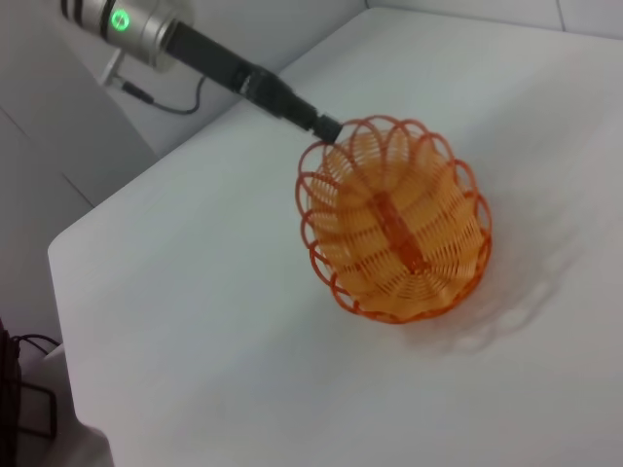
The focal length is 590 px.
the spot at (5, 213)/the spot at (256, 434) closer to camera ... The spot at (256, 434)
the spot at (353, 440) depth value ... 17.2 inches
the spot at (83, 398) → the spot at (229, 271) length ... 7.7 inches
camera-to-spot at (83, 398) distance ... 24.1 inches
further back: the spot at (346, 305) or the spot at (229, 271) ... The spot at (229, 271)
depth to the spot at (469, 444) ... 15.6 inches
